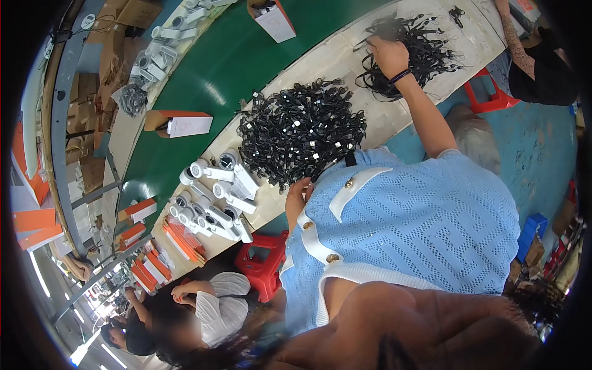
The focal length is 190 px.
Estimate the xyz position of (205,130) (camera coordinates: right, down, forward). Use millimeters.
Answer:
(-333, -169, 587)

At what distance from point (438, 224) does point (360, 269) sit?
0.095 metres

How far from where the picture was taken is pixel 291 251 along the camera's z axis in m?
0.313

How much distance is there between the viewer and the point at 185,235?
0.712m

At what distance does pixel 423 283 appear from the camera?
12.6cm

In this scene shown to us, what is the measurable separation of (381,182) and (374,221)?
0.047 metres

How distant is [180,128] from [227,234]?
0.421 m

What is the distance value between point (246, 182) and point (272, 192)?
0.303 ft

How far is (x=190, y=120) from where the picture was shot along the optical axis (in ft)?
1.660

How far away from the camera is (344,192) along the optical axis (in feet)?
0.809

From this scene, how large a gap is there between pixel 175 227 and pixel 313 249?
0.760 meters

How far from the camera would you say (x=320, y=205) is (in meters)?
0.289

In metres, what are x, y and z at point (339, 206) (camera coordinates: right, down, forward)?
(0.052, 0.037, 0.252)

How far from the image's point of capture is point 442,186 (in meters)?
0.161

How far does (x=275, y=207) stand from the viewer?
0.630m

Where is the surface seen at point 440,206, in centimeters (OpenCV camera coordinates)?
(13.6, 2.7, 14.7)

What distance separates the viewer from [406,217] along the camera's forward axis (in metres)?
0.172
